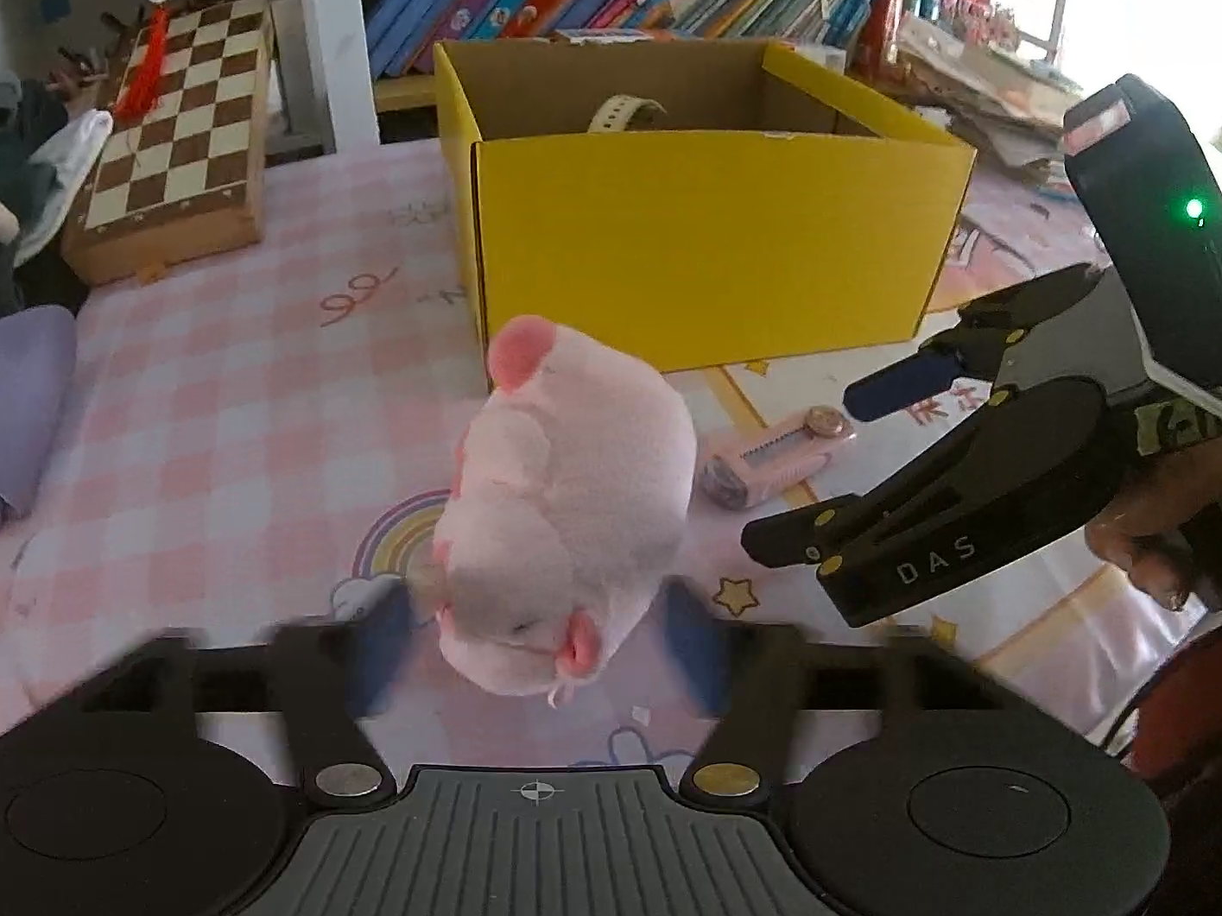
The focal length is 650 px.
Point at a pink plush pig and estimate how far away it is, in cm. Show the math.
Pixel: (573, 514)
Endpoints: (453, 486), (677, 555)
Size in pixels = sqrt((677 - 453)**2 + (555 - 486)**2) = 234 px
Actual size ~ 5.4 cm
Distance = focal length * actual size / size in pixels = 650 * 5.4 / 234 = 15.0 cm
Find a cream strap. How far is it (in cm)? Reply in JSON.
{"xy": [629, 114], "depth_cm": 33.8}
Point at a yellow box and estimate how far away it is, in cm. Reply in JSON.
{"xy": [712, 246], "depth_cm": 24.7}
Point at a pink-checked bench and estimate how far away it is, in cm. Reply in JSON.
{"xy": [211, 393], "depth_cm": 29.1}
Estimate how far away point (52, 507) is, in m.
0.238
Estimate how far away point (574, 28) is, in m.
0.560
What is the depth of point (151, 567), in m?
0.220
